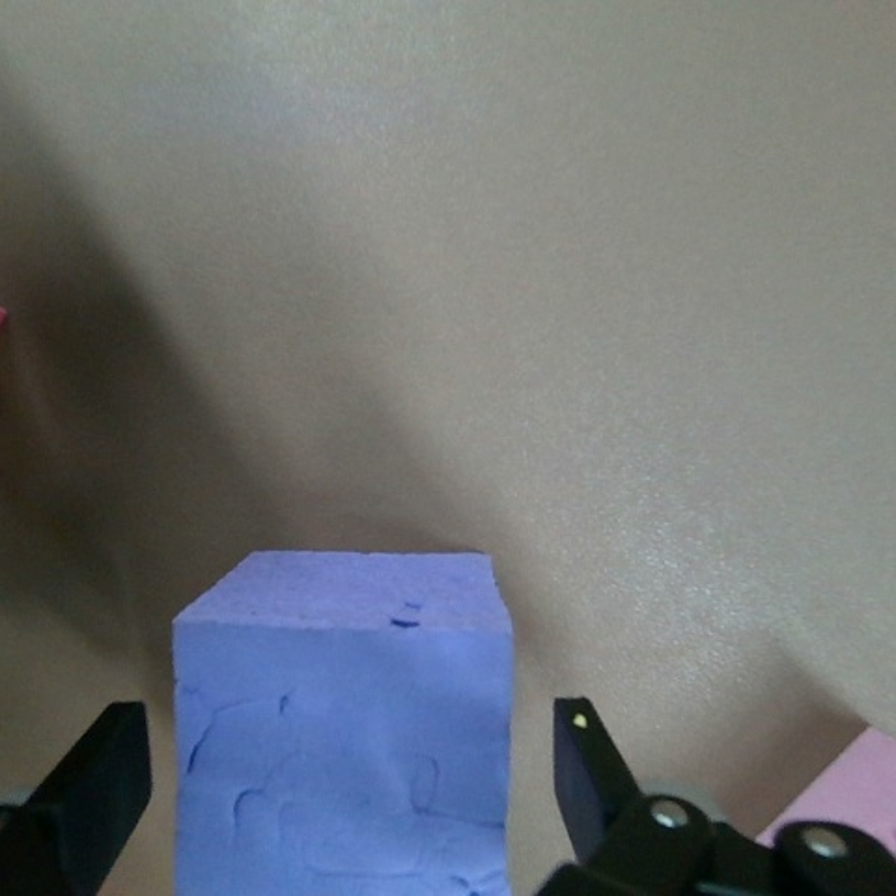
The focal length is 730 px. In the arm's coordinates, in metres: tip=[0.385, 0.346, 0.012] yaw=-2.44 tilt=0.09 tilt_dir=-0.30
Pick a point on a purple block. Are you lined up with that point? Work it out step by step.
Purple block: pixel (344, 747)
Going straight down, the gripper lands at: (352, 713)
Gap right in the picture ≈ 0.003 m
Gap up in the picture ≈ 0.012 m, after correcting for the viewing angle (in raw pixels, the point is below the landing spot)
Picture right, in the arm's axes = (cos(yaw), sin(yaw)) = (cos(-2.44), sin(-2.44)) = (-0.764, -0.645)
Picture up, in the arm's axes = (-sin(yaw), cos(yaw)) = (0.645, -0.764)
Move = gap right * picture right + gap up * picture up = 0.003 * (-0.764, -0.645) + 0.012 * (0.645, -0.764) = (0.005, -0.011) m
New position = tip + move = (0.385, 0.346) + (0.005, -0.011) = (0.390, 0.335) m
Length of the move = sqrt(0.005^2 + (-0.011)^2) = 0.012 m
Lined up (within 0.02 m)? 0.012 < 0.02, so yes
